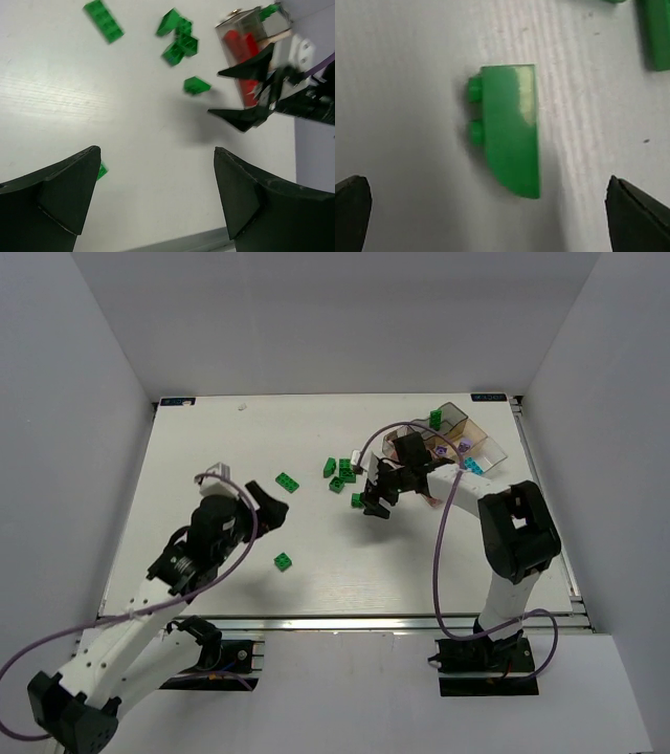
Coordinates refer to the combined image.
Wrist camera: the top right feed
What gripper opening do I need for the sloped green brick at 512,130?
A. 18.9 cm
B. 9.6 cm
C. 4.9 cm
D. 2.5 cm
D
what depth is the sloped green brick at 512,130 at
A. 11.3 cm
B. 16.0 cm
B
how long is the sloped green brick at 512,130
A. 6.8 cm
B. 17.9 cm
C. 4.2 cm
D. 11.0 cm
C
